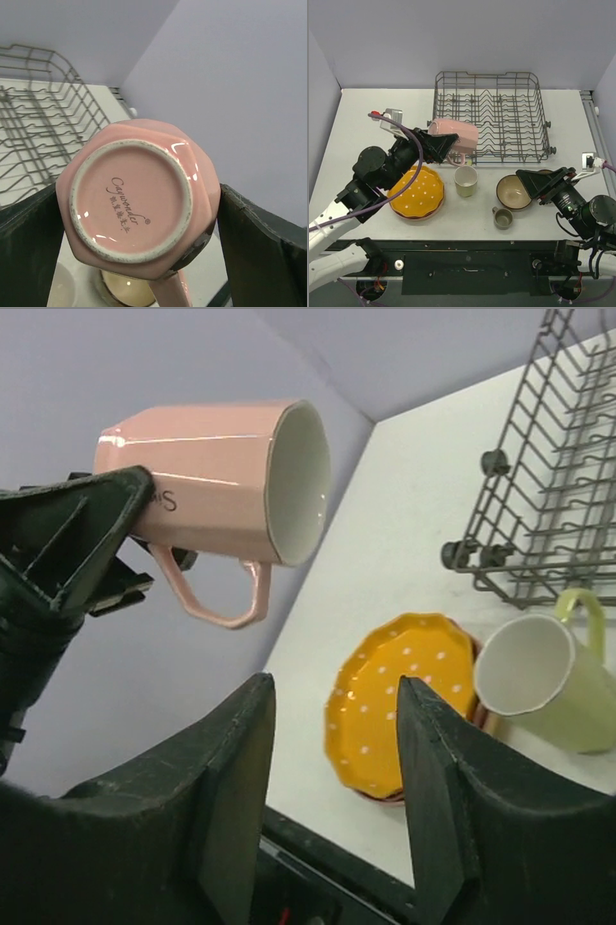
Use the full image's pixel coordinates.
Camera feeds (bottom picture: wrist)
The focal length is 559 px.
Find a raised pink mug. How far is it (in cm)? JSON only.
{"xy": [216, 475], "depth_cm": 26.0}
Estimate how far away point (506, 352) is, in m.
0.807
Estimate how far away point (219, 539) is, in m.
0.279
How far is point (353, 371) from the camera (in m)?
0.970
